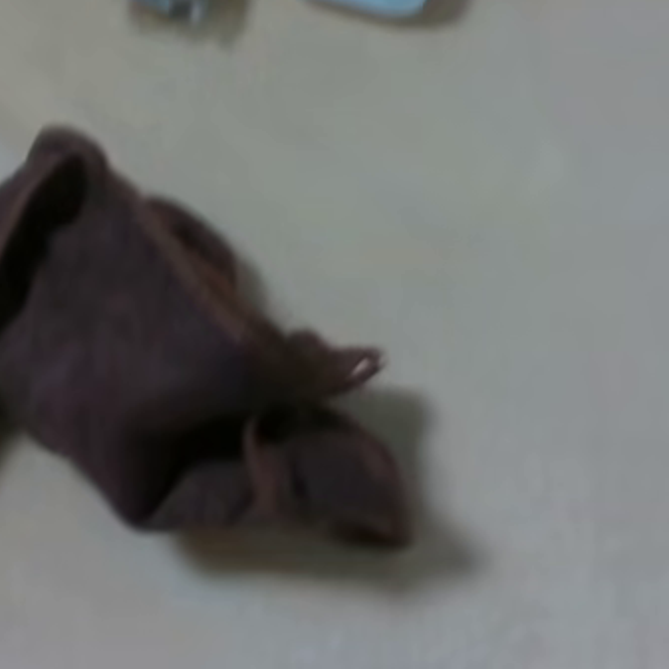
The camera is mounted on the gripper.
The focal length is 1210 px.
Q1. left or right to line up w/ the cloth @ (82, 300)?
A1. left

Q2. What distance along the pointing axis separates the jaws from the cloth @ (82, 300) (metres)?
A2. 0.214 metres

